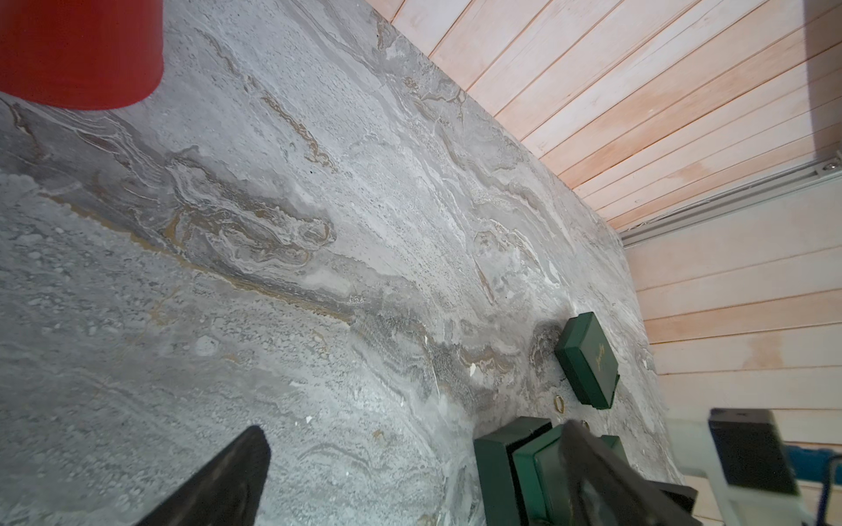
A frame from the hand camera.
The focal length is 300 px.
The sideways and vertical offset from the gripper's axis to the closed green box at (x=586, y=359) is 8.3 inches right and 6.5 inches down.
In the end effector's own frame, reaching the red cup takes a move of 5.9 inches left, 4.4 inches up and 3.8 inches forward.
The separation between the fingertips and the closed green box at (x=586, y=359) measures 13.4 inches.
